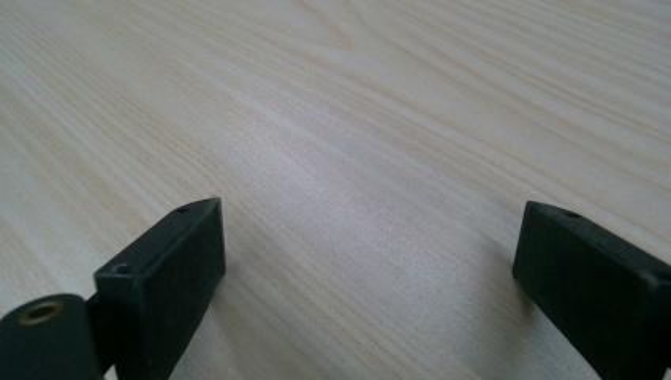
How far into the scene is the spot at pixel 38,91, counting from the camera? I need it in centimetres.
13.5 centimetres
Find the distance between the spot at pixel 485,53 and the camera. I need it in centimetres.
14.5 centimetres
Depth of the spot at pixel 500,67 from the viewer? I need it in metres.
0.141 metres
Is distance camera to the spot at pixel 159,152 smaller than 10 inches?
Yes
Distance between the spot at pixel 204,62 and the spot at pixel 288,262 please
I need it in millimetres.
94 millimetres
